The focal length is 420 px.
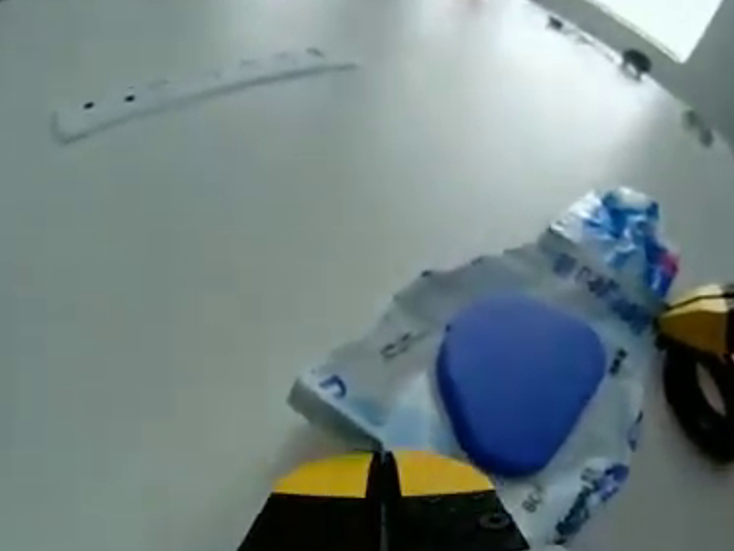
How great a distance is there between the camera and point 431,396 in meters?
0.148

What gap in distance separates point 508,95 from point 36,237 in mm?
497

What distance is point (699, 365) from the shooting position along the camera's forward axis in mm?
250

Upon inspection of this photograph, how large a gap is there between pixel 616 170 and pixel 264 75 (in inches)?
15.83

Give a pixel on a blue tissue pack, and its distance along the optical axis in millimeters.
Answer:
[618, 250], 245 millimeters

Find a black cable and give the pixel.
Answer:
(715, 400)

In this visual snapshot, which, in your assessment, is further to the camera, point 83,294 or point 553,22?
point 553,22

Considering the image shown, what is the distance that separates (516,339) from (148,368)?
0.157 m

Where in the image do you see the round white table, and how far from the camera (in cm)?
(93, 284), 16.9 cm

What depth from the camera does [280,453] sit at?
15.0cm

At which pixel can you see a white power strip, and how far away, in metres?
(193, 91), 0.289 metres

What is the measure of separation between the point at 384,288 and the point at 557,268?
0.104m

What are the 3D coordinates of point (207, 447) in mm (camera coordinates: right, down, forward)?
(-61, 66, 143)

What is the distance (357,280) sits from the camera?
0.214m

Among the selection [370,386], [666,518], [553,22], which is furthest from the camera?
[553,22]

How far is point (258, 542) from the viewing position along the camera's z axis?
2.75 inches

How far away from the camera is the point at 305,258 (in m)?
0.214

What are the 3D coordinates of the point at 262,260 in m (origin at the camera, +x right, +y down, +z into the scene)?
(-0.052, -0.007, 0.206)

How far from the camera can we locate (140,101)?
0.267 meters

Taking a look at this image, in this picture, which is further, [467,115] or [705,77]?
[705,77]

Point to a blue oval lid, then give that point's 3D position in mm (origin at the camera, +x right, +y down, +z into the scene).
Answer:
(518, 380), at (61, 43, 158)

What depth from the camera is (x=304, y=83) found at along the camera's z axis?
337mm
